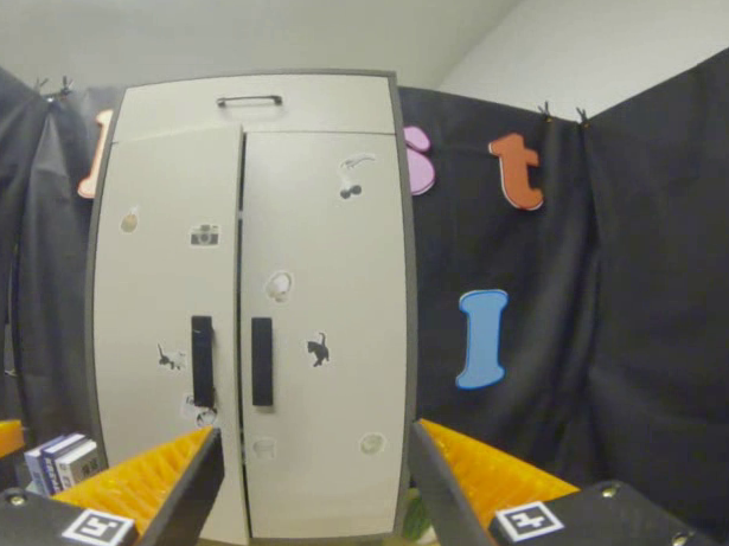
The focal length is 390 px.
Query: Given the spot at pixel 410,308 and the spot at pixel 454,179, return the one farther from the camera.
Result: the spot at pixel 454,179
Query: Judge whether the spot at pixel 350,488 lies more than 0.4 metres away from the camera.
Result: yes
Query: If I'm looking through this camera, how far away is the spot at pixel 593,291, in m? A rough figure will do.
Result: 1.10 metres
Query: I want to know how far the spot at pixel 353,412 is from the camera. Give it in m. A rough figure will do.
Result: 0.55 metres
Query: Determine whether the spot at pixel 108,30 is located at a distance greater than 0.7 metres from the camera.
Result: yes
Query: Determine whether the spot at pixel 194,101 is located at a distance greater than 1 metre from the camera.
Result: no
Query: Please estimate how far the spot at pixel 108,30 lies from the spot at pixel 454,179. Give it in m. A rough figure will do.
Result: 2.25 metres
